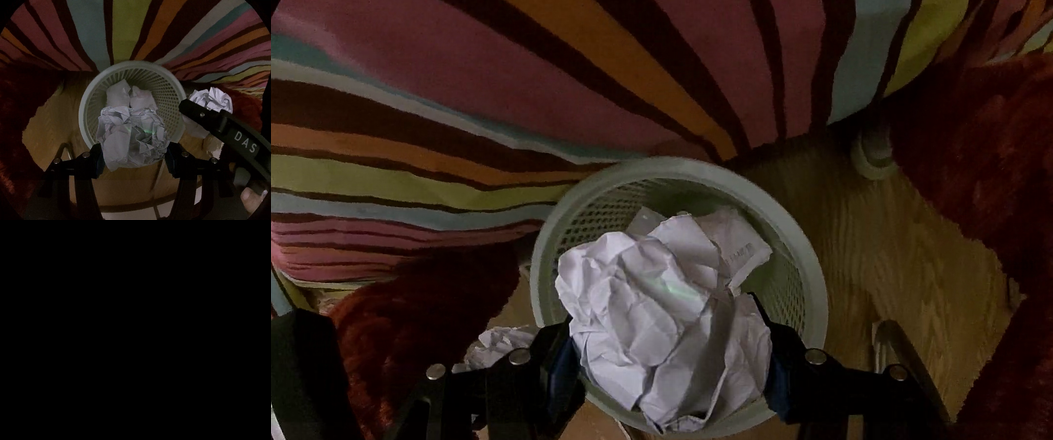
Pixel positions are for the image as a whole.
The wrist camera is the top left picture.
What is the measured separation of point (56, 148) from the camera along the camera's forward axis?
39.9 centimetres

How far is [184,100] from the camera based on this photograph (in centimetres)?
11.3

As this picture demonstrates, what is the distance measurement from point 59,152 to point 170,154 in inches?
16.07

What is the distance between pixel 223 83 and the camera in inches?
9.29

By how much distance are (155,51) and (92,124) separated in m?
0.208

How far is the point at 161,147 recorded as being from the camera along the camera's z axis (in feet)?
0.280

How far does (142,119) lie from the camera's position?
0.090m

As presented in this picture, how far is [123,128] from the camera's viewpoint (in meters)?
0.079

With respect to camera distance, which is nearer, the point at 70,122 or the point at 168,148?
the point at 168,148

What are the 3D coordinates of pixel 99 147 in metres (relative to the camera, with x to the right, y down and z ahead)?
(-0.034, 0.035, 0.089)

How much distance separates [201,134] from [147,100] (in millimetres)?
240

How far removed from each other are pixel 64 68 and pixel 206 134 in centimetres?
28.0

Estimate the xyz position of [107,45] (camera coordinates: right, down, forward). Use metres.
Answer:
(-0.037, -0.085, 0.113)

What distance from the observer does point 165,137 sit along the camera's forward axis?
0.088m

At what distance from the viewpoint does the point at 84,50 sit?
0.386 ft

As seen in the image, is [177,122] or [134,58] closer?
[134,58]

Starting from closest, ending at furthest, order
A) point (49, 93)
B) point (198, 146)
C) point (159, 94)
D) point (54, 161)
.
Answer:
1. point (54, 161)
2. point (49, 93)
3. point (159, 94)
4. point (198, 146)

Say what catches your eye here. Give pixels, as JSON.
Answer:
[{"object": "mesh basket", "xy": [176, 104]}]
